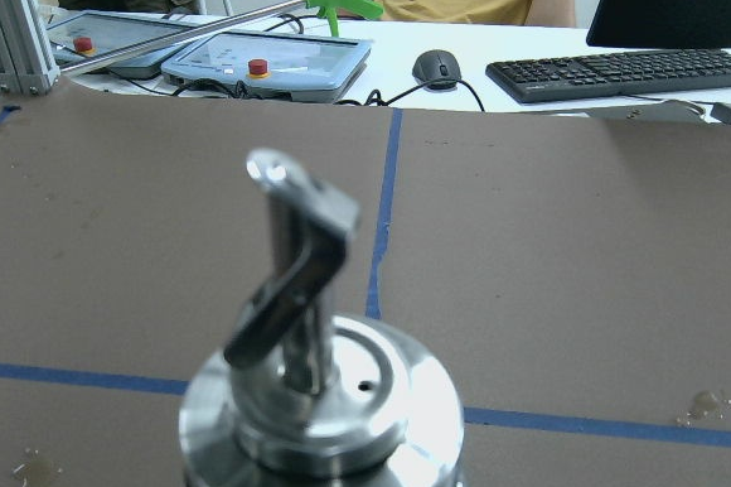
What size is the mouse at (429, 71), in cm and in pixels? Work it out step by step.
Physical size ≈ 7.4 cm
Opposite edges: (413, 76), (458, 65)
Size in pixels = √((458 - 413)² + (76 - 65)²) = 46 px
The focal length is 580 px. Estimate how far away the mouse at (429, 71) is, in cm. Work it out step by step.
Distance = focal length × physical size / size in pixels = 580 × 7.4 / 46 = 93.3 cm
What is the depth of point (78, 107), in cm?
61.4
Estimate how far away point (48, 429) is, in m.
0.30
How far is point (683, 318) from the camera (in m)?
0.37
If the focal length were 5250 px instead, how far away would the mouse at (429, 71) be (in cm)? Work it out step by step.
Distance = focal length × physical size / size in pixels = 5250 × 7.4 / 46 = 844.6 cm
